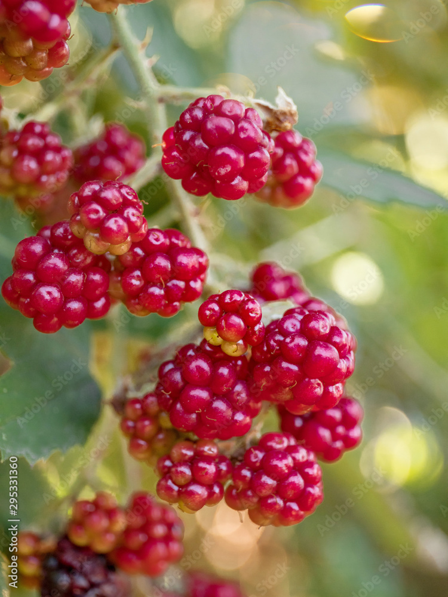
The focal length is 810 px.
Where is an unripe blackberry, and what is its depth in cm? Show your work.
Position in the image: (218, 148)
Opposite edges: (163, 135), (269, 162)
Span in pixels = √((269 - 163)² + (162 - 135)²) = 109 px
Physical span ≈ 1.6 cm
Depth = focal length · physical span / span in pixels = 810 · 1.6 / 109 = 11.9 cm
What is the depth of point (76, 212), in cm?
11.8
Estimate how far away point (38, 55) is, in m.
0.113
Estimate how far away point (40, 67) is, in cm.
11.5
